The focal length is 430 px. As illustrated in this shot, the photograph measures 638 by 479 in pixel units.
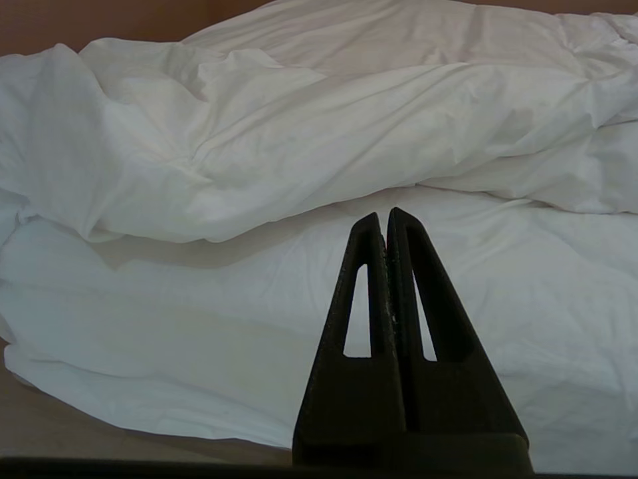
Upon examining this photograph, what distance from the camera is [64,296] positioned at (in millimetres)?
590

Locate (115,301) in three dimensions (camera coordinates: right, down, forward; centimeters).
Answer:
(-25.5, 7.9, 56.3)

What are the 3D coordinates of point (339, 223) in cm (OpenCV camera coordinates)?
(2.7, -2.0, 55.9)

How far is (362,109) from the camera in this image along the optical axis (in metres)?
0.497

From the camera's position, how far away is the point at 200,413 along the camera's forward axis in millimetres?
627

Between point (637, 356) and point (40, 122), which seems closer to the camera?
point (637, 356)

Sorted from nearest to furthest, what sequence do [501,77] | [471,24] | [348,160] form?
1. [348,160]
2. [501,77]
3. [471,24]

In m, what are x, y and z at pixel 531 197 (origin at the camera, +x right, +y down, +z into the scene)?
(0.307, -0.060, 0.610)

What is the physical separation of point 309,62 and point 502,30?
71.5cm

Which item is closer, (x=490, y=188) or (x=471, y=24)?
(x=490, y=188)

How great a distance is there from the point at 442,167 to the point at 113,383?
0.557 meters

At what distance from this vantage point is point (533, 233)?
56.0 cm

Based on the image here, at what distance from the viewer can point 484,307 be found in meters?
0.471

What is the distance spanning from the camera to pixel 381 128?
0.494 meters

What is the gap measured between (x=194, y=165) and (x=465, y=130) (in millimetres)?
331

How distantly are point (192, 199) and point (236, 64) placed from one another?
0.235m

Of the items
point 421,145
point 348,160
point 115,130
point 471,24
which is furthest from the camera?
point 471,24

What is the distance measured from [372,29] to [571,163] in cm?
83.0

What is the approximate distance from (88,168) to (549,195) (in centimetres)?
57.6

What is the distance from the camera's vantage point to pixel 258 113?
18.99 inches

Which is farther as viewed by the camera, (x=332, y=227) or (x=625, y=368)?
(x=332, y=227)

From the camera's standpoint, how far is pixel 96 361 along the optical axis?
0.632 meters

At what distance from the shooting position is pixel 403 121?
1.664 feet
